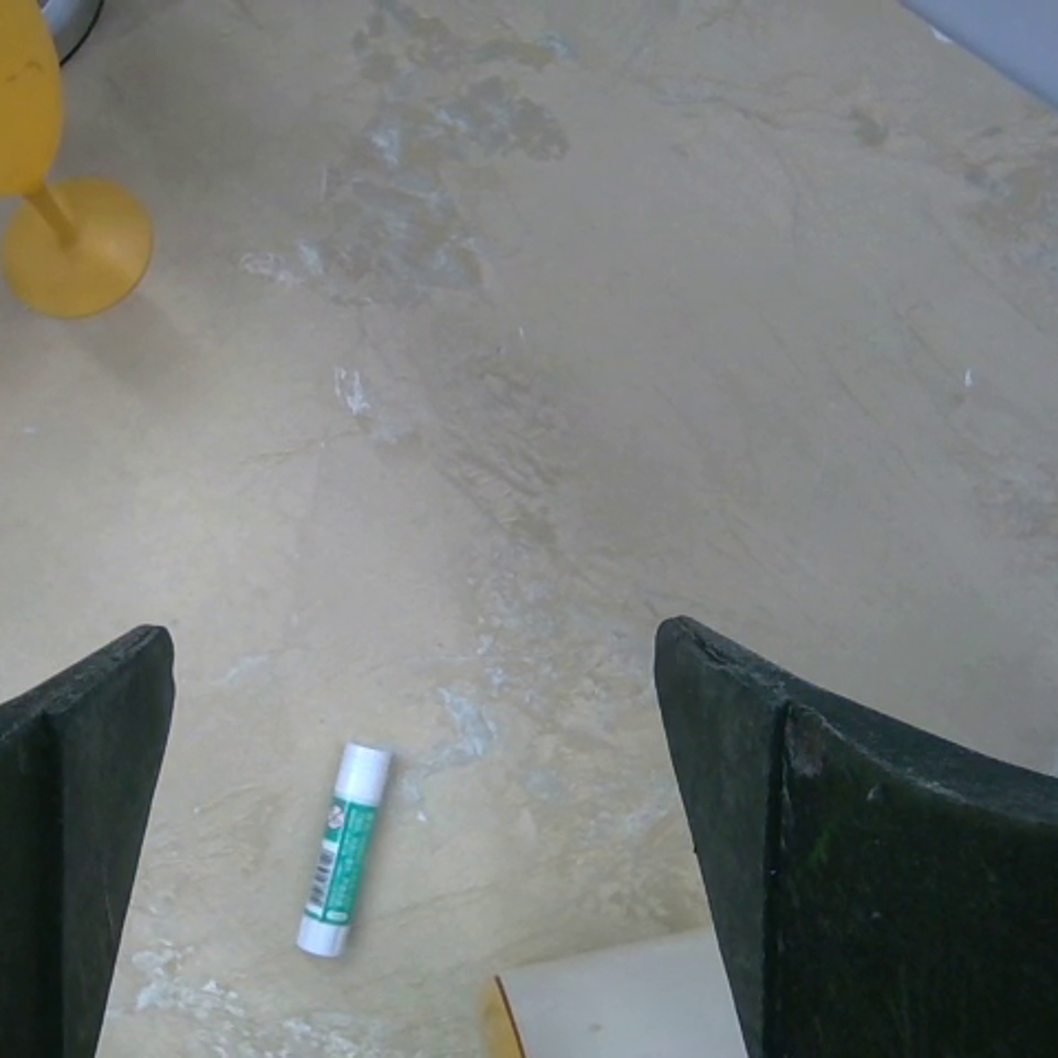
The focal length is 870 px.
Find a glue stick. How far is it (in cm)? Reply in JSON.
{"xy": [364, 765], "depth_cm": 35.2}
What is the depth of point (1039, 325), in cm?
40.2
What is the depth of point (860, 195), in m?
0.419
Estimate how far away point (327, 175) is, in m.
0.427
